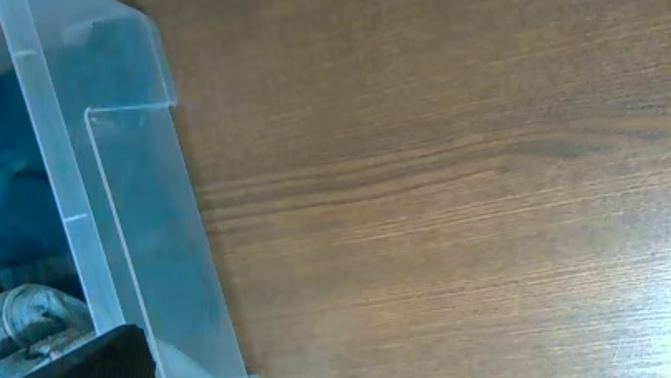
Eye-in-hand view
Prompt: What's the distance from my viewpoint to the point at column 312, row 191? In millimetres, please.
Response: 381mm, roughly.

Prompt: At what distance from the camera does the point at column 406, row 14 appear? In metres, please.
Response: 0.344m or so.

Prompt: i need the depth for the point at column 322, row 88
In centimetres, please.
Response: That's 36.9cm.

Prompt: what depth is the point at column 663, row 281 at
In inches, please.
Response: The depth is 12.4in.

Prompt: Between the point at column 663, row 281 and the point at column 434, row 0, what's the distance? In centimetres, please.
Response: ~23.0cm

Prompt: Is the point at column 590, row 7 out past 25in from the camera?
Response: no

